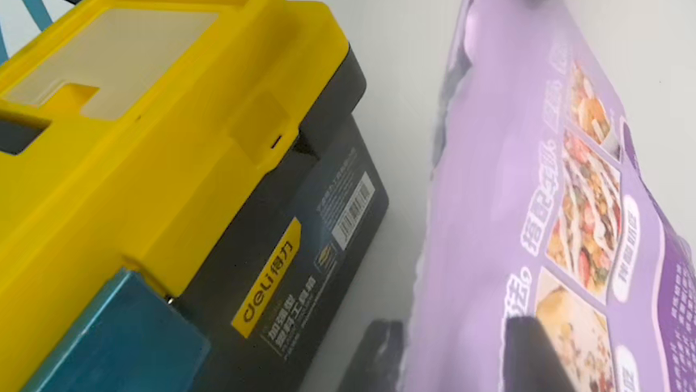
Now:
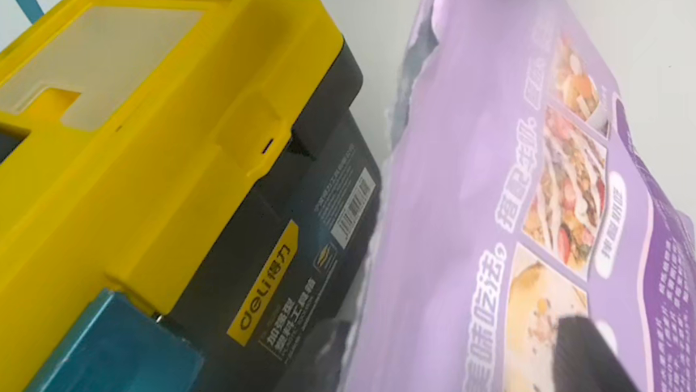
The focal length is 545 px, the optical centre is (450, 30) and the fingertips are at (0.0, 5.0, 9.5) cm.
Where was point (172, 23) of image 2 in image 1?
[189, 24]
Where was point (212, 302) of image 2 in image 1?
[219, 291]
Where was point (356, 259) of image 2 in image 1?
[354, 262]
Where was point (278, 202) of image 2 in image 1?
[284, 198]
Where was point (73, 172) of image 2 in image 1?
[94, 158]
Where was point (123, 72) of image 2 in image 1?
[141, 68]
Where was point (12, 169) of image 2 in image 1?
[33, 156]
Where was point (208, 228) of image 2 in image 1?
[218, 218]
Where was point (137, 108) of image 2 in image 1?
[157, 100]
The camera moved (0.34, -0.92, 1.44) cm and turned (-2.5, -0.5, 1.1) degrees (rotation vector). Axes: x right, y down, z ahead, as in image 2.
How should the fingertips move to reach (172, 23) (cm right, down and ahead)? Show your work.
Match in image 1: (189, 24)
Lens distortion: small
Without the rotation = (189, 24) rotated by (2.5, 0.5, -1.1) degrees = (194, 5)
Disparity in x = 194 - 172 = 22 px
Pixels from centre = 194 - 450 = -256 px
Depth = (focal length · move right - pixels from centre · move ahead) / disparity = (545 · 0.34 - (-256) · 1.44) / 22 = (185.3 - (-368.64)) / 22 = 553.94 / 22 = 25.2 cm
Right of the camera = (x - centre x) · depth / focal length = (172 - 450) · 25.2 / 545 = -12.9 cm
Down from the camera = (y - centre y) · depth / focal length = (23 - 30) · 25.2 / 545 = -0.3 cm
Offset = (right, down, depth) - fingertips = (-12.9, -0.3, 25.2) - (0.0, 5.0, 9.5) = (-12.9, -5.3, 15.7) cm
Would the fingertips close on that exact spot? no
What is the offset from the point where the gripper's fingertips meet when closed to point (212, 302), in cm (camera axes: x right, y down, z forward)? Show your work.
Match in image 1: (219, 291)
Lens distortion: small
Without the rotation = (219, 291) rotated by (2.5, 0.5, -1.1) degrees = (234, 266)
Disparity in y = 266 - 302 = -36 px
Pixels from centre = 266 - 30 = 236 px
Depth = (focal length · move down - pixels from centre · move ahead) / disparity = (545 · (-0.92) - 236 · 1.44) / (-36) = (-501.4 - 339.84) / (-36) = -841.24 / (-36) = 23.4 cm
Right of the camera ≈ -10.3 cm
Down from the camera ≈ 11.0 cm
Offset = (right, down, depth) - fingertips = (-10.3, 11.0, 23.4) - (0.0, 5.0, 9.5) = (-10.3, 6.0, 13.9) cm
Would the fingertips close on that exact spot? no
